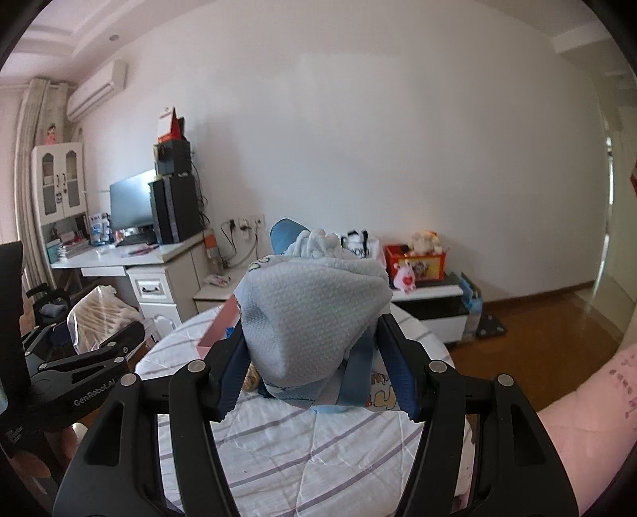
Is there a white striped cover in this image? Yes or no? yes
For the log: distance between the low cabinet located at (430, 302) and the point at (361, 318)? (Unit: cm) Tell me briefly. Roughly 129.0 centimetres.
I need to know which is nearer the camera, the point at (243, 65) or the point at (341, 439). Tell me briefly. The point at (341, 439) is the nearer one.
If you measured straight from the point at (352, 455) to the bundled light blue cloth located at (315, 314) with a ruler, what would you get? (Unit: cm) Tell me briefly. Straight line: 24.1 centimetres.
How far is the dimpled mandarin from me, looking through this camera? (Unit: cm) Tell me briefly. I can't spot any dimpled mandarin.
